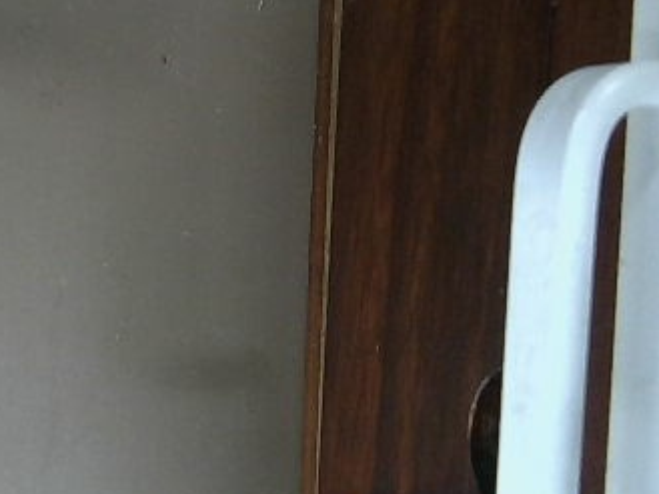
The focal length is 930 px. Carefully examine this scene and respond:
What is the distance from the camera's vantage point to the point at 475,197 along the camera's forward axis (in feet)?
0.756

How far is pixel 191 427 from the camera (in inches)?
11.91

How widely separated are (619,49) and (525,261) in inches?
2.25

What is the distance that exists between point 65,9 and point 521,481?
7.50 inches

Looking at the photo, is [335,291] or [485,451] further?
[335,291]

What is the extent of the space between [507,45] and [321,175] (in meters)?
0.101

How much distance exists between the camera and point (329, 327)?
0.986 feet

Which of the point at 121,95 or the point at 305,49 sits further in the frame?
the point at 305,49

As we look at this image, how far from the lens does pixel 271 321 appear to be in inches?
12.25

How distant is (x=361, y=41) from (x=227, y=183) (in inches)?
2.45

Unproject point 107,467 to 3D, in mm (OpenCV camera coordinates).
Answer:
(-71, 70, 291)

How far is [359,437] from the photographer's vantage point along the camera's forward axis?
28.4cm

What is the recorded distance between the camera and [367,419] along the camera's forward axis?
0.280 meters

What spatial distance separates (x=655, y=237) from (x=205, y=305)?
165 millimetres

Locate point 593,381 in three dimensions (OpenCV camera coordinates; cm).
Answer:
(5.2, 2.6, 18.8)

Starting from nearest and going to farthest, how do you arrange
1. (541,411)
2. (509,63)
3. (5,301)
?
(541,411) → (509,63) → (5,301)

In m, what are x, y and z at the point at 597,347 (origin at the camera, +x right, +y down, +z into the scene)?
(0.053, 0.020, 0.187)

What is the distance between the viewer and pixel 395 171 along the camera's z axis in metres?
0.263

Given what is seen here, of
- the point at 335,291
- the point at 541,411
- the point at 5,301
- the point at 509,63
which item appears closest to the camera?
the point at 541,411

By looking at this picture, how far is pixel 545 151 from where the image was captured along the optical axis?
5.99 inches

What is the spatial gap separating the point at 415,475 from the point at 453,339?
0.043 metres

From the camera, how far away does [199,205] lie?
29.5 cm

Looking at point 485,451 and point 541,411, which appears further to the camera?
point 485,451
